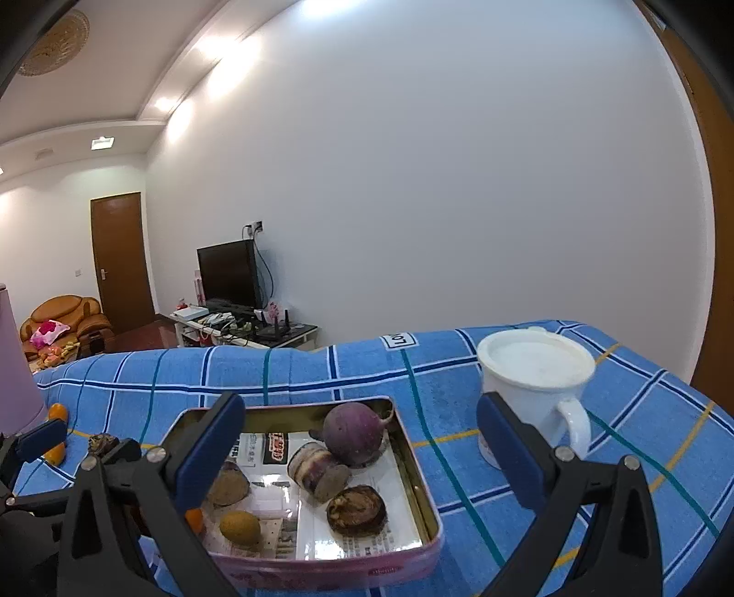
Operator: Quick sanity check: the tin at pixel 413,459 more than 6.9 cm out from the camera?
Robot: Yes.
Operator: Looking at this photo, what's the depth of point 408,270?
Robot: ~123.2 cm.
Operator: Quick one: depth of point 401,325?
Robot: ~132.7 cm.
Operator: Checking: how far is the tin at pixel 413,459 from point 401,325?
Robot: ~117.7 cm.
